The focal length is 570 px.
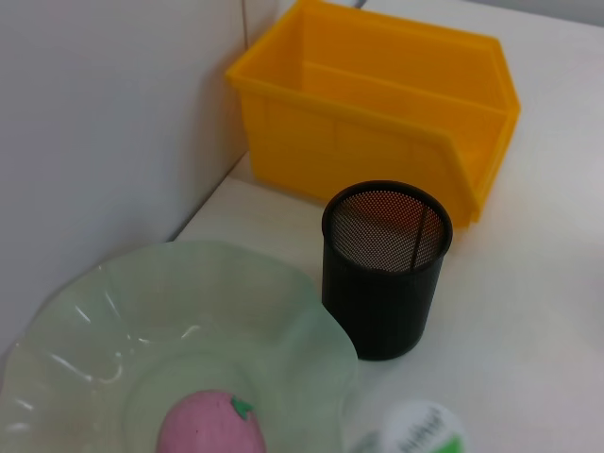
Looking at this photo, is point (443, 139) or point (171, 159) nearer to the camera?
point (443, 139)

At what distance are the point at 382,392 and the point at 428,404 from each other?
32 millimetres

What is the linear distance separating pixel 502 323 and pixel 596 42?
0.444 meters

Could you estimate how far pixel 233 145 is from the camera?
0.550 meters

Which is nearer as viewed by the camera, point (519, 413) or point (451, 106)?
point (519, 413)

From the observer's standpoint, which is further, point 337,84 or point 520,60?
point 520,60

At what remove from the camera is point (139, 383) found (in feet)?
1.330

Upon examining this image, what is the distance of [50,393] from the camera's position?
36.7cm

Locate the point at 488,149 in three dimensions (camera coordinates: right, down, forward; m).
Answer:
(0.169, -0.069, 0.506)

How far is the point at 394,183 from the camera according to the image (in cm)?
39.5

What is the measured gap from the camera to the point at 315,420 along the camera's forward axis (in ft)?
1.188

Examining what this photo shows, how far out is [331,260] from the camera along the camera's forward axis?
14.31 inches

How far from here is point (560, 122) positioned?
23.57 inches

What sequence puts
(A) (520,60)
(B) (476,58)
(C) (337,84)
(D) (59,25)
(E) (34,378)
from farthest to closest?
(A) (520,60)
(C) (337,84)
(B) (476,58)
(E) (34,378)
(D) (59,25)

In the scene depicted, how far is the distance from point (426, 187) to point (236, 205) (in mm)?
175

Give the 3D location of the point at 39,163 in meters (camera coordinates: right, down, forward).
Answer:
(-0.150, -0.038, 0.339)

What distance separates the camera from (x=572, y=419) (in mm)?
386

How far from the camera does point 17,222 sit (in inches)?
13.32

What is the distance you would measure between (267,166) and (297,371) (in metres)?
0.206

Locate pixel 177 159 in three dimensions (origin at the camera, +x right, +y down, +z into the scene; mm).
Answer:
(-96, -57, 469)

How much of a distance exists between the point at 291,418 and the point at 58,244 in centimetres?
18.9

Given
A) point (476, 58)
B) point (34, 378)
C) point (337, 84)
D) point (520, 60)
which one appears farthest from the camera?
point (520, 60)

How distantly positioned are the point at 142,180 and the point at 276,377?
177 millimetres
